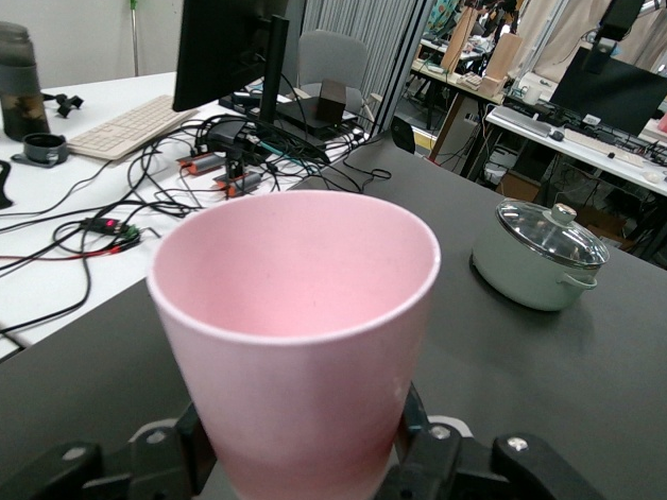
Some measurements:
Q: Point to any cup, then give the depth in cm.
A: <296, 314>, 15.1 cm
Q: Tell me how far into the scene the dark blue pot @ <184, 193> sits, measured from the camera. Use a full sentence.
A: I don't see a dark blue pot.
